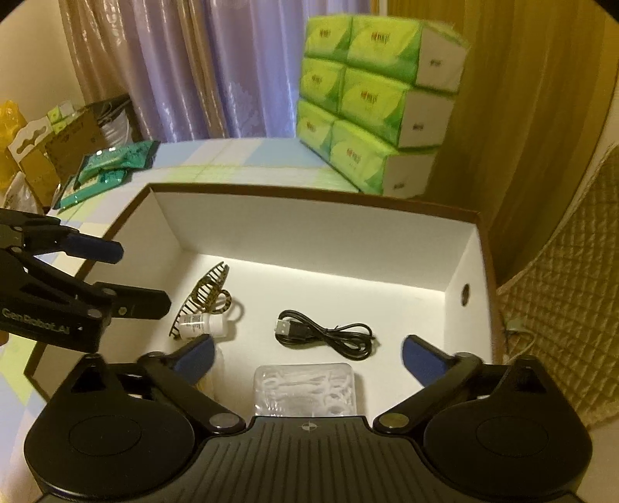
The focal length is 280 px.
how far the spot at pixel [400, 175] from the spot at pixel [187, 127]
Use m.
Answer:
approximately 1.474 metres
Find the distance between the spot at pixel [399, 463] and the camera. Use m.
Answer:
approximately 0.044 metres
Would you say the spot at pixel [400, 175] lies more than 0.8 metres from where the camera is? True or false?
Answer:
false
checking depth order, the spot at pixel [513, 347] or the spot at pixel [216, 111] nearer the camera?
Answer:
the spot at pixel [513, 347]
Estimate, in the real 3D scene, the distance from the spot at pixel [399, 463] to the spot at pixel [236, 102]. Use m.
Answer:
approximately 1.558 metres
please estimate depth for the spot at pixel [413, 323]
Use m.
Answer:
approximately 0.280 metres
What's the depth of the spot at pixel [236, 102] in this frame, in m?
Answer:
approximately 1.269 metres
